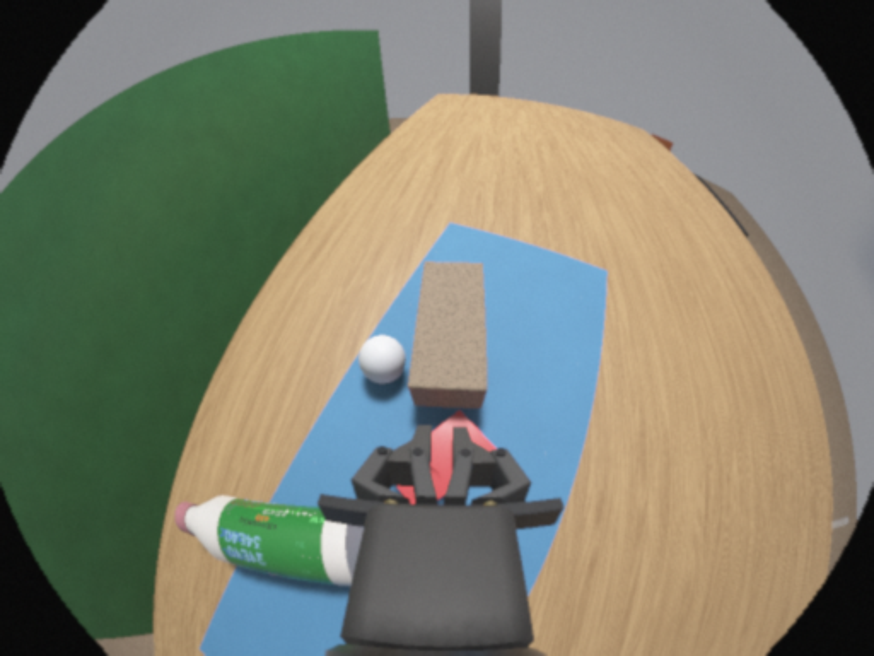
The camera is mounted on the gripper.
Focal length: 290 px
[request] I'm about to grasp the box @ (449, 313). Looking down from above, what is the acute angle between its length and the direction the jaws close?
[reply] roughly 87°
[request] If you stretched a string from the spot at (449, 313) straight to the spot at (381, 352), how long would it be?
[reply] roughly 6.4 cm
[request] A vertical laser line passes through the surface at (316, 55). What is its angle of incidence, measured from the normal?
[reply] roughly 90°
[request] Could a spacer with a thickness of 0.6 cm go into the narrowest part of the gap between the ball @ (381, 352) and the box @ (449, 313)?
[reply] yes
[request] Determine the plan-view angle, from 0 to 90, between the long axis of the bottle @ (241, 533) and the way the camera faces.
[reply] roughly 87°
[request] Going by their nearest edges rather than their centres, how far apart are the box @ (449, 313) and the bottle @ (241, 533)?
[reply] roughly 9.3 cm
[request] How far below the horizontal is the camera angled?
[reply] roughly 56°
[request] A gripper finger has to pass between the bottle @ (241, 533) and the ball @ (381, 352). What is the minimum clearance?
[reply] roughly 10.1 cm
